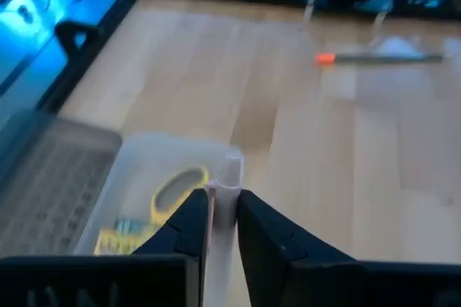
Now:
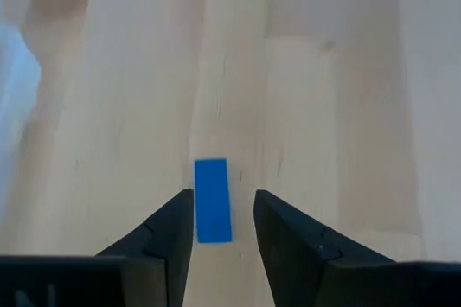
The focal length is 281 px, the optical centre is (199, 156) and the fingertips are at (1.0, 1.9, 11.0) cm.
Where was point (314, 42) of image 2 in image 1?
[439, 198]
